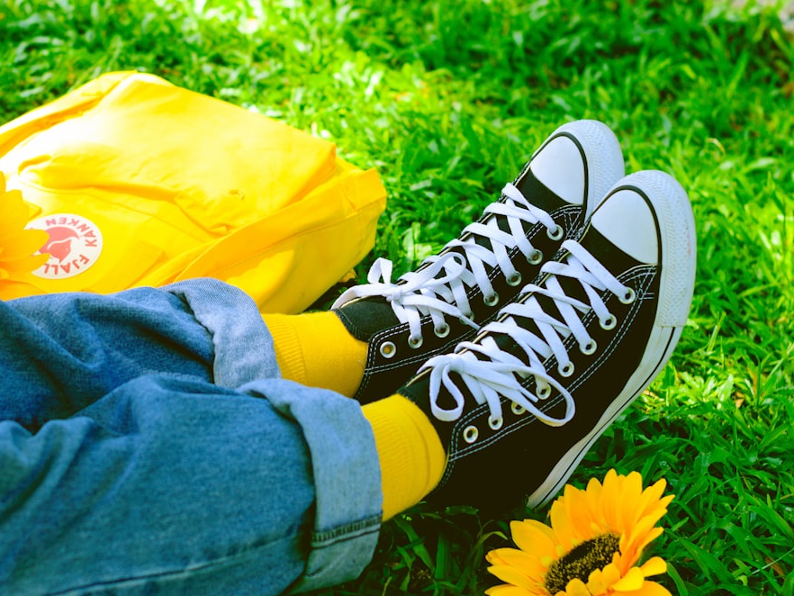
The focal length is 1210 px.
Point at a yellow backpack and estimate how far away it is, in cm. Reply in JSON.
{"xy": [184, 194], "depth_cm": 88.9}
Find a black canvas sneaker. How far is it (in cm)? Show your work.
Pixel: (564, 352)
Endpoints: (446, 503), (686, 195)
Size in the image = √((686 − 446)² + (503 − 195)²) = 390 px
Actual size ≈ 25.9 cm
Depth = focal length × actual size / size in the image = 1210 × 25.9 / 390 = 80.4 cm
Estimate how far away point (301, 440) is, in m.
0.67
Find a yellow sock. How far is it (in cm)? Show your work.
Pixel: (404, 452)
Endpoints: (396, 394), (412, 505)
Size in the image = √((412 − 396)² + (505 − 394)²) = 112 px
Actual size ≈ 6.8 cm
Depth = focal length × actual size / size in the image = 1210 × 6.8 / 112 = 73.5 cm
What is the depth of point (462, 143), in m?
1.12
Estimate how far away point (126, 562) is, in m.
0.63
